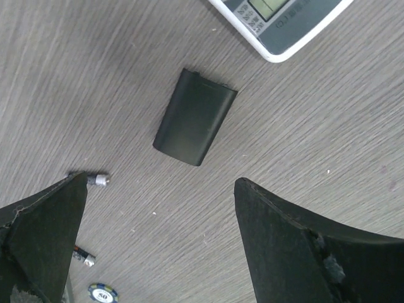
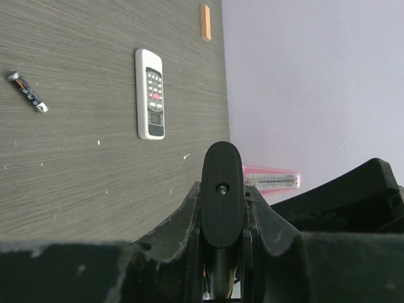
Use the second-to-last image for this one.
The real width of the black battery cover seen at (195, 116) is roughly 39 mm.
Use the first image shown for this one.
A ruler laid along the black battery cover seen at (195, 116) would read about 60 mm.
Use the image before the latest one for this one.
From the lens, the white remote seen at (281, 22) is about 142 mm away.
